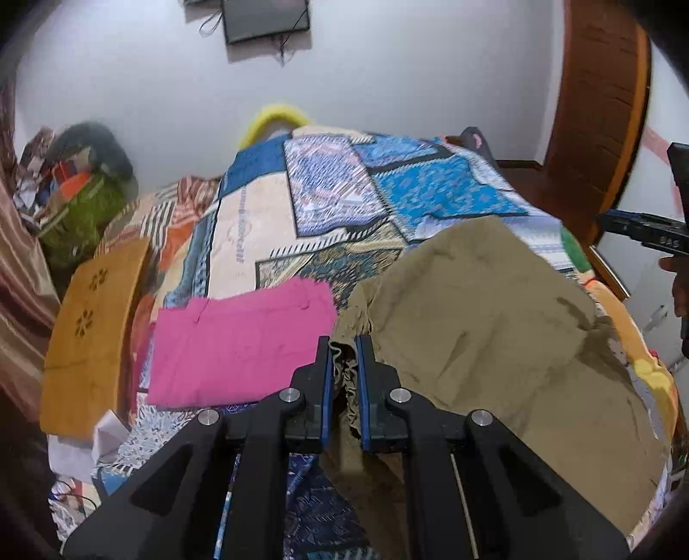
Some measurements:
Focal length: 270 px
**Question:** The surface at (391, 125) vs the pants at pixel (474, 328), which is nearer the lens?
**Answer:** the pants at pixel (474, 328)

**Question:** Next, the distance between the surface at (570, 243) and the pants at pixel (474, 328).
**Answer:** around 43.6 cm

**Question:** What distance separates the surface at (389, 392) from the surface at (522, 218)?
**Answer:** around 43.3 cm

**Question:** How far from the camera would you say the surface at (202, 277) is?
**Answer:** around 41.0 cm

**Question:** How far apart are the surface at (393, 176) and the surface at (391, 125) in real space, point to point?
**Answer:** around 107.5 cm

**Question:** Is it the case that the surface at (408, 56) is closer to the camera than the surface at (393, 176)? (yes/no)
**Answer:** no

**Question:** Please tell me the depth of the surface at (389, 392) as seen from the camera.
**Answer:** around 7.7 cm

